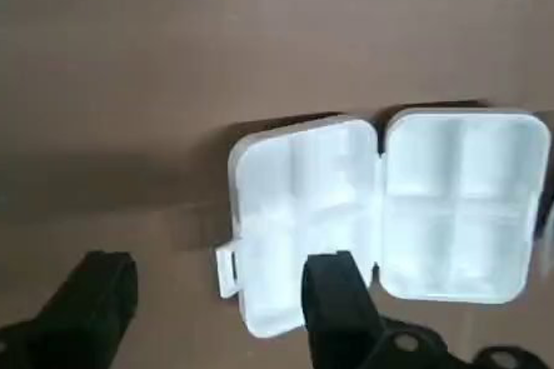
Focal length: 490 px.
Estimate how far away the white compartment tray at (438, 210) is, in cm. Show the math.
True size ≈ 15.7 cm
Edge pixels: (234, 236), (540, 191)
Size in the image = √((540 - 234)² + (236 - 191)²) = 309 px
Distance from the camera = focal length × true size / size in the image = 490 × 15.7 / 309 = 24.9 cm
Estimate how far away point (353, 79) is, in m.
0.239
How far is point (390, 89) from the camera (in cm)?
24.4
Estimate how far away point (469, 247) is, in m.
0.258
